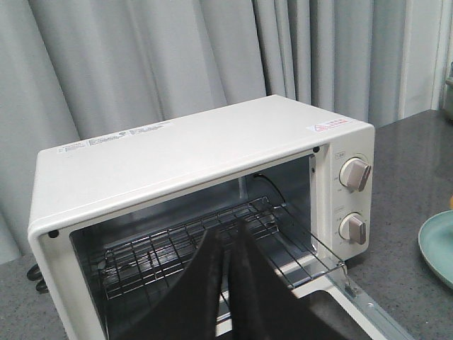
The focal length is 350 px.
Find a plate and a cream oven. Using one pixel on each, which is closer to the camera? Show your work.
Plate: pixel (436, 230), depth ~ 48.8 cm
Cream oven: pixel (128, 200), depth ~ 29.7 cm
Compare the depths: 29.7 < 48.8
Answer: cream oven
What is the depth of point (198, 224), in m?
0.545
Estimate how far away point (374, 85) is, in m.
0.897
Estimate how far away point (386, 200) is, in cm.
59.8
